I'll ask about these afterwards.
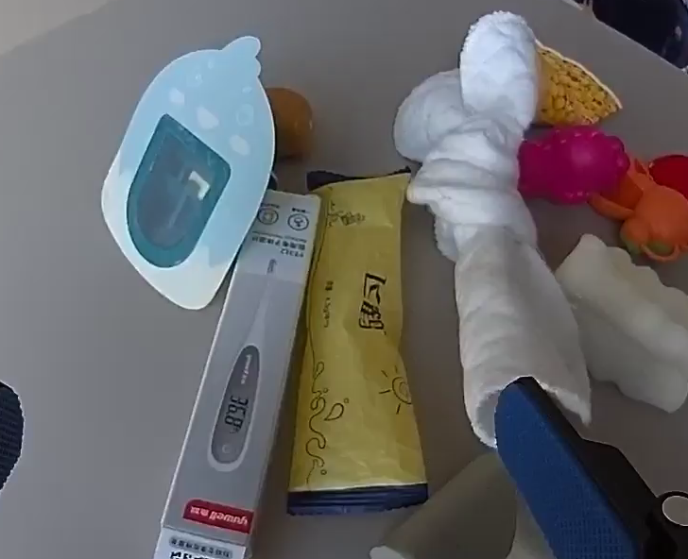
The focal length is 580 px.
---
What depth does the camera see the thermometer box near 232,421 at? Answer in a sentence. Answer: From the viewpoint of this photo, the thermometer box near 232,421 is 178mm away.
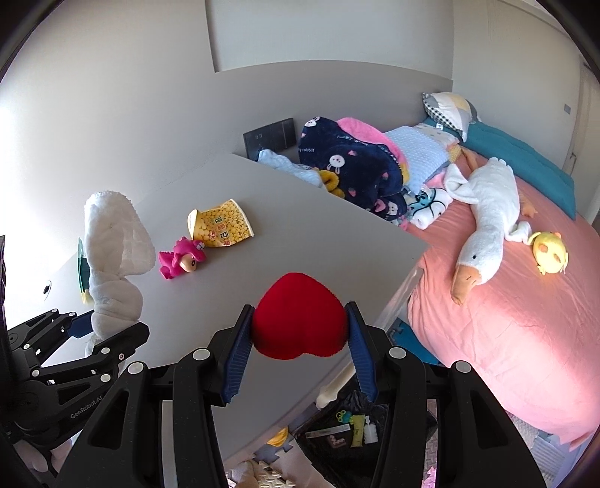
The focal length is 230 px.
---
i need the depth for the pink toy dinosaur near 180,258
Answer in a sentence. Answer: The camera sees the pink toy dinosaur near 180,258 at a depth of 249mm.
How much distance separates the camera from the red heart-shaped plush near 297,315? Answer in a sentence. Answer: From where the picture was taken, the red heart-shaped plush near 297,315 is about 103mm away.
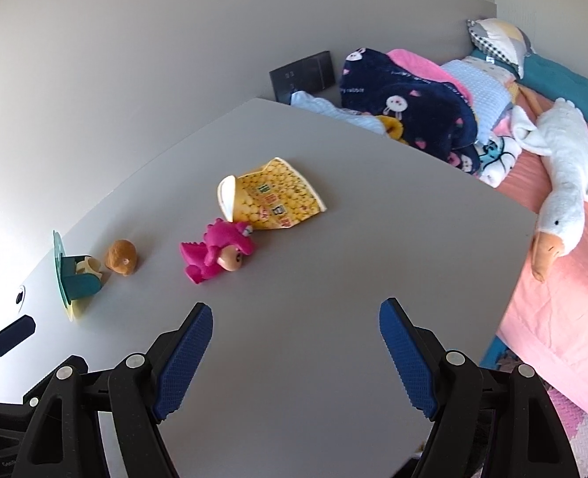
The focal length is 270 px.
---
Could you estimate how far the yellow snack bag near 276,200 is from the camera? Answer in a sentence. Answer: The photo places the yellow snack bag near 276,200 at a depth of 255mm.
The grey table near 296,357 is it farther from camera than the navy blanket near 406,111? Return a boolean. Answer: False
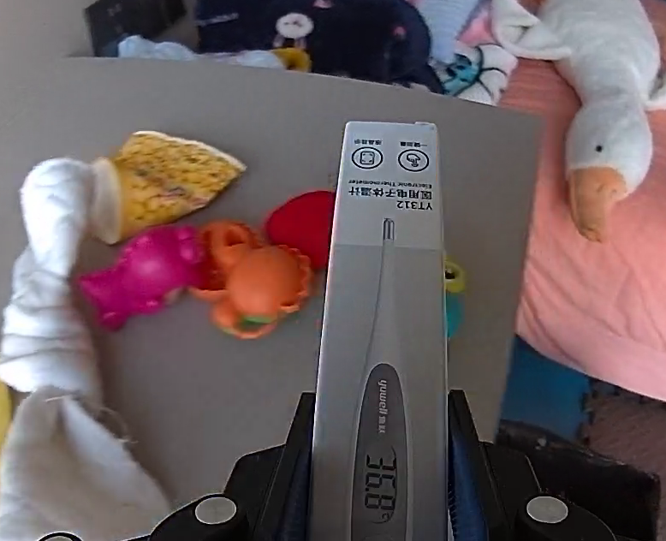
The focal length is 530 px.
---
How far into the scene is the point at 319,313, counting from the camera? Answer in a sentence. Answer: The camera sees the point at 319,313 at a depth of 265mm.
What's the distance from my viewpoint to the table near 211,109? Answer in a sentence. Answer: The range from the camera to the table near 211,109 is 396mm.
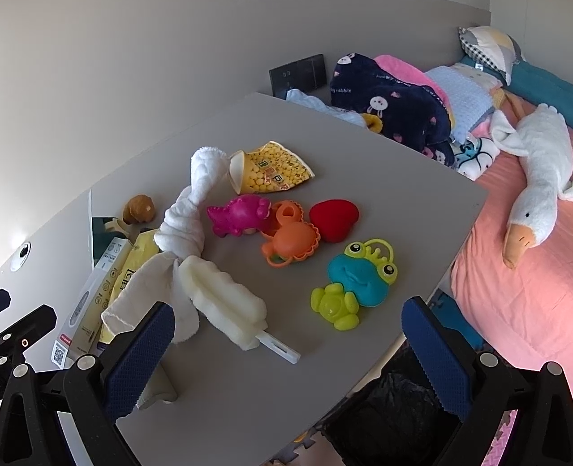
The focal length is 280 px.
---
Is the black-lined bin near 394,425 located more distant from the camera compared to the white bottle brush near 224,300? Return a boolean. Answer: True
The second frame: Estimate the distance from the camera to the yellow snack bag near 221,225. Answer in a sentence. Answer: In camera coordinates, the yellow snack bag near 221,225 has a depth of 312mm.
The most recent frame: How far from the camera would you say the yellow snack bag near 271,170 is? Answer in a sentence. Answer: The yellow snack bag near 271,170 sits 327mm from the camera.
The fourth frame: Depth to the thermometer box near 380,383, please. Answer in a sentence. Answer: Relative to the camera, the thermometer box near 380,383 sits at a depth of 104mm.
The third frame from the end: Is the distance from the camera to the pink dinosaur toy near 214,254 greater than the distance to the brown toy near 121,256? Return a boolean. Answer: False
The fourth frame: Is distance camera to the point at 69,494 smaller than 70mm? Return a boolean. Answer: False
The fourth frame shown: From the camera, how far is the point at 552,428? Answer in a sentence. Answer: In camera coordinates, the point at 552,428 has a depth of 959mm.
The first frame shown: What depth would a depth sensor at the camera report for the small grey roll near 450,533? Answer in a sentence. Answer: The scene depth at the small grey roll near 450,533 is 162mm.
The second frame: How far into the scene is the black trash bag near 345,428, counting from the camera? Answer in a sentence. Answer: From the lens, the black trash bag near 345,428 is about 644mm away.
